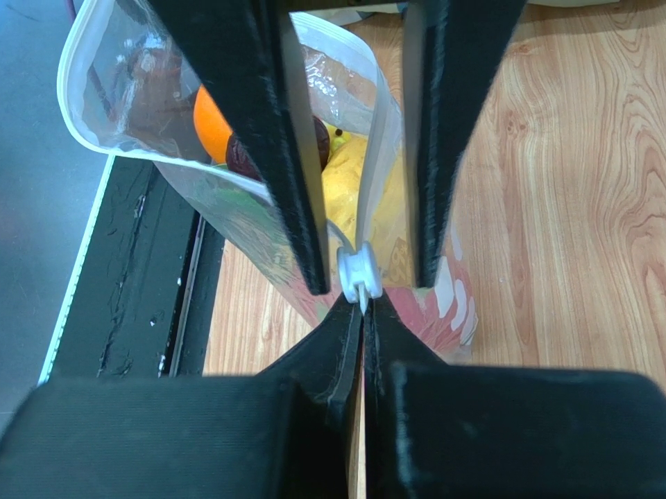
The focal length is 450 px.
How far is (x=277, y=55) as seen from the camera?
0.08m

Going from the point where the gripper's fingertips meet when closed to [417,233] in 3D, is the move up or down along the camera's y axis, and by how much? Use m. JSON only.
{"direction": "up", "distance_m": 0.021}

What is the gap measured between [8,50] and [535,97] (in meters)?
0.73

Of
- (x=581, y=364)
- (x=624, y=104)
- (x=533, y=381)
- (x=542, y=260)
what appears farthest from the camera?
(x=624, y=104)

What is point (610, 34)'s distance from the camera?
1.314ft

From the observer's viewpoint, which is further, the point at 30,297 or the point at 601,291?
the point at 30,297

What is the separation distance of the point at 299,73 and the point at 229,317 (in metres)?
0.34

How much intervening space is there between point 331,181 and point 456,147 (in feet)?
0.37

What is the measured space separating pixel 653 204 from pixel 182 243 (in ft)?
1.37

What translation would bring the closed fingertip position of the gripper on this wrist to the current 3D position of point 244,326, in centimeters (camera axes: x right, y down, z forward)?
(-8.6, 5.1, 24.9)

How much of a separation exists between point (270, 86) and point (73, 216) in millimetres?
504

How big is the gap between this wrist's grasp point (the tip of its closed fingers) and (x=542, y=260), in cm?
24.8

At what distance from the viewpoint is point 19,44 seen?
680 millimetres

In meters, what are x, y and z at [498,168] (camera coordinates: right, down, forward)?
(0.145, -0.072, 0.383)

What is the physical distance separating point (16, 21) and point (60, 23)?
93 millimetres

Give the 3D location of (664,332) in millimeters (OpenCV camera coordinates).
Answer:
(233, 58, 298)

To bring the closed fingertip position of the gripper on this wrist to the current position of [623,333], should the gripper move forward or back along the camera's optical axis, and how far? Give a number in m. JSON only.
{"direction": "forward", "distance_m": 0.156}

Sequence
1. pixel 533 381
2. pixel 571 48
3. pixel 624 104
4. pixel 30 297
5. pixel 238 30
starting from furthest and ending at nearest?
1. pixel 30 297
2. pixel 571 48
3. pixel 624 104
4. pixel 238 30
5. pixel 533 381

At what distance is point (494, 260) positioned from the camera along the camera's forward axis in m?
0.35

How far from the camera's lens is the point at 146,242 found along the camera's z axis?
18.19 inches

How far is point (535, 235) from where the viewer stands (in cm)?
35.1

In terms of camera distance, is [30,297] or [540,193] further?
[30,297]

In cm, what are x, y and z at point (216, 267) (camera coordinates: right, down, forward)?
(-11.0, 1.7, 43.3)

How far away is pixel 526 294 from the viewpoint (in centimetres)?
33.6

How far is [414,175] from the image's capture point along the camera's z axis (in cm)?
10.0

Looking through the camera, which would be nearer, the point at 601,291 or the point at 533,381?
the point at 533,381

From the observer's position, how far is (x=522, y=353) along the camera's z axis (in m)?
0.32
